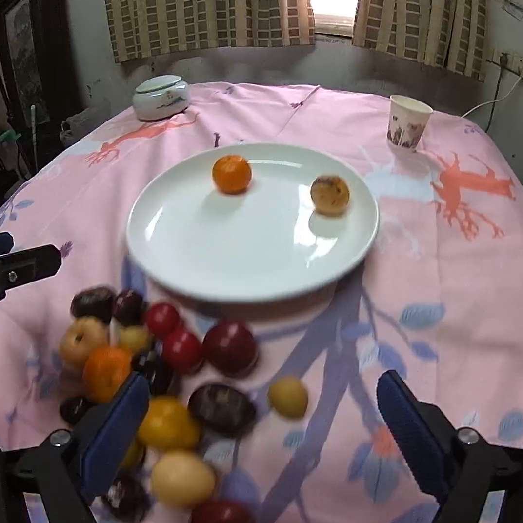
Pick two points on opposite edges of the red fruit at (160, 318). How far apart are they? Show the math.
True size ≈ 2.7 cm
Endpoints: (149, 330), (174, 306)
Size in pixels = √((174 − 149)² + (330 − 306)²) = 35 px
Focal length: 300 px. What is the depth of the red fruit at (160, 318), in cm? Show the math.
Depth = focal length × true size / size in pixels = 300 × 2.7 / 35 = 23.1 cm
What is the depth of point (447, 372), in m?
0.199
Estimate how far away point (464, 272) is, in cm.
25.2
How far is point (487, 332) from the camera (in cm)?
20.9
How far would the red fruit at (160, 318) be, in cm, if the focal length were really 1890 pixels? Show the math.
Depth = focal length × true size / size in pixels = 1890 × 2.7 / 35 = 145.8 cm
